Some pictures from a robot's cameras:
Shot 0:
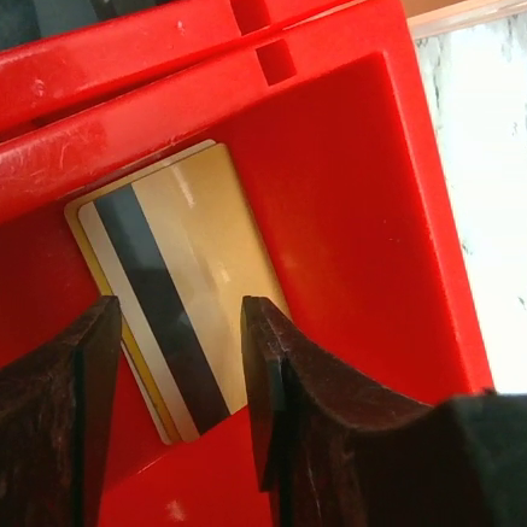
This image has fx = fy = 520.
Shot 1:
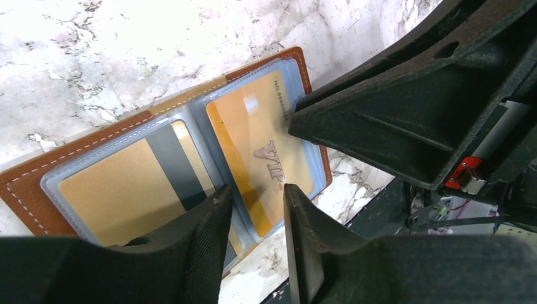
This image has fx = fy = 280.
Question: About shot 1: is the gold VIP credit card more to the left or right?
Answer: Left

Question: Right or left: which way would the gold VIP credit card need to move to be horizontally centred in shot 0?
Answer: Right

